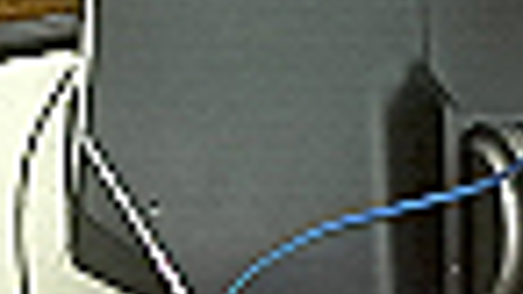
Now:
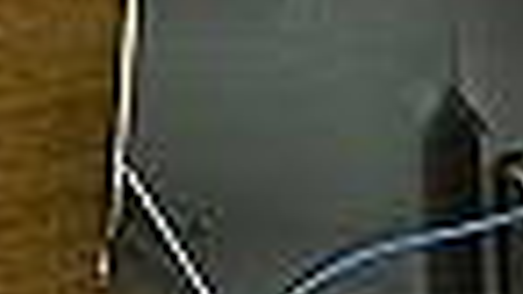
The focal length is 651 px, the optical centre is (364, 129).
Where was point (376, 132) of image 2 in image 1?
[341, 106]
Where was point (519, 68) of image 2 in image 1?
[488, 43]
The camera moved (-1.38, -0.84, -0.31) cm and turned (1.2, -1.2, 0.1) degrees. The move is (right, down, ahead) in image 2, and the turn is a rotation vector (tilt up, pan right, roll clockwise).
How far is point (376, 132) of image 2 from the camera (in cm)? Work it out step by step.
In image 1: (341, 106)
Lens distortion: small
Without the rotation = (341, 106) rotated by (-1.2, 1.2, -0.1) degrees = (355, 120)
Shift in x = 355 - 376 = -21 px
Pixels from centre = 355 - 364 = -9 px
Depth = (focal length * move right - pixels from centre * move ahead) / shift = (651 * (-1.38) - (-9) * (-0.31)) / (-21) = (-898.38 - 2.79) / (-21) = -901.17 / (-21) = 42.9 cm
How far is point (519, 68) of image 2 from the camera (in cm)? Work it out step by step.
In image 1: (488, 43)
Lens distortion: small
Without the rotation = (488, 43) rotated by (-1.2, 1.2, -0.1) degrees = (502, 56)
Shift in x = 502 - 519 = -17 px
Pixels from centre = 502 - 364 = 138 px
Depth = (focal length * move right - pixels from centre * move ahead) / shift = (651 * (-1.38) - 138 * (-0.31)) / (-17) = (-898.38 - (-42.78)) / (-17) = -855.6 / (-17) = 50.3 cm
